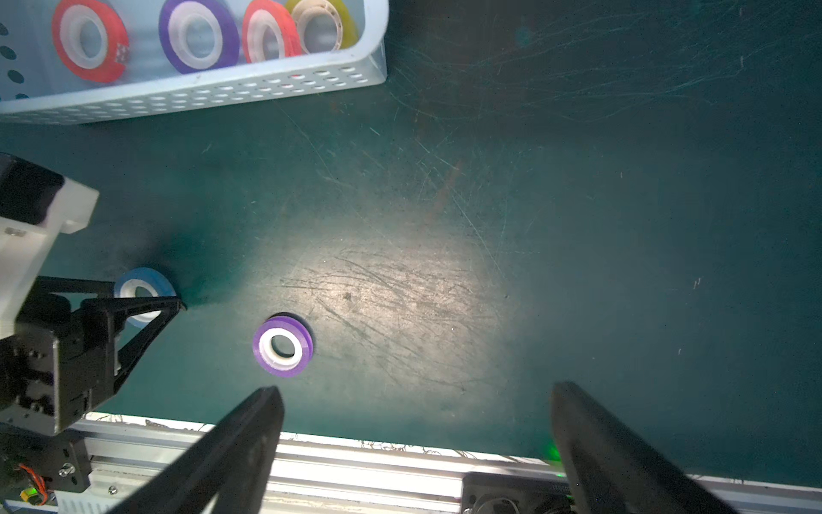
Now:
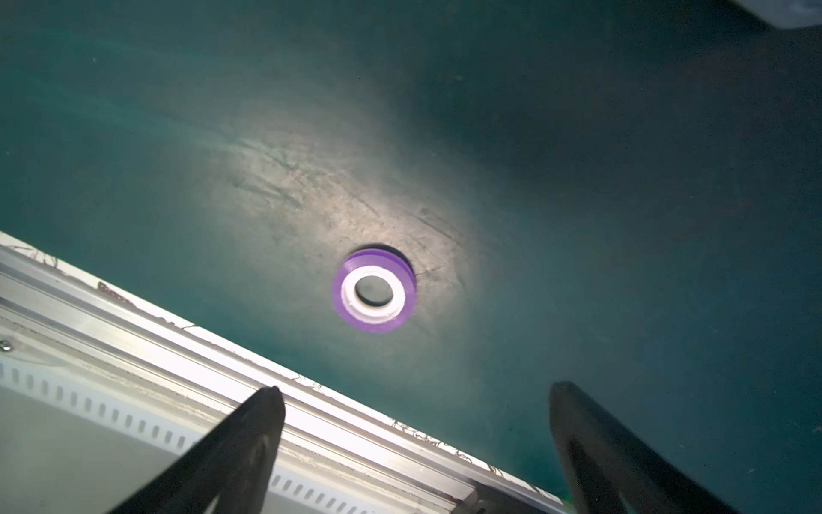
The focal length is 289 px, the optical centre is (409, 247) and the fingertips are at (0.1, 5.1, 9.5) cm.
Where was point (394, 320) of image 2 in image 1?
[303, 359]
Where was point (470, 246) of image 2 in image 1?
[321, 286]
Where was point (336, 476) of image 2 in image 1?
[346, 511]
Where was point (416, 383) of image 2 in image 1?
[351, 401]
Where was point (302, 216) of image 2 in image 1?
[223, 320]
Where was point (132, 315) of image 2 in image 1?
[170, 434]
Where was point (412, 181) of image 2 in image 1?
[265, 267]
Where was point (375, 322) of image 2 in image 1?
[294, 367]
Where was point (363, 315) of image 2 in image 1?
[285, 366]
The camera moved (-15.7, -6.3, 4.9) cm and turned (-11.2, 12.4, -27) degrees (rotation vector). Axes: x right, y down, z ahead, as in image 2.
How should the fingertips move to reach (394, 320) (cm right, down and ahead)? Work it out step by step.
Same point in image 1: (303, 359)
Lens distortion: small
Corrected for the turn = (303, 359) rotated by (11.2, -12.4, 27) degrees = (201, 230)
Parallax in x = 201 - 394 = -193 px
Pixels from centre = 201 - 409 = -208 px
Depth = (focal length × move right - pixels from centre × move ahead) / parallax = (289 × (-15.7) - (-208) × 4.9) / (-193) = (-4537.3 - (-1019.2)) / (-193) = -3518.1 / (-193) = 18.2 cm
Right of the camera ≈ -0.9 cm
Down from the camera ≈ 4.2 cm
Offset = (right, down, depth) - fingertips = (-0.9, 4.2, 18.2) - (0.1, 5.1, 9.5) = (-1.0, -0.9, 8.7) cm
Between the fingers? no
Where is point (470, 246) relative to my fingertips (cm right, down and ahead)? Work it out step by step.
Same point in image 1: (321, 286)
Lens distortion: small
Corrected for the turn = (321, 286) rotated by (11.2, -12.4, 27) degrees = (252, 168)
Parallax in x = 252 - 470 = -218 px
Pixels from centre = 252 - 409 = -157 px
Depth = (focal length × move right - pixels from centre × move ahead) / parallax = (289 × (-15.7) - (-157) × 4.9) / (-218) = (-4537.3 - (-769.3)) / (-218) = -3768 / (-218) = 17.3 cm
Right of the camera = (x - centre x) × depth / focal length = (470 - 409) × 17.3 / 289 = 3.7 cm
Down from the camera = (y - centre y) × depth / focal length = (246 - 247) × 17.3 / 289 = -0.1 cm
Offset = (right, down, depth) - fingertips = (3.7, -0.1, 17.3) - (0.1, 5.1, 9.5) = (3.6, -5.2, 7.8) cm
Between the fingers? no
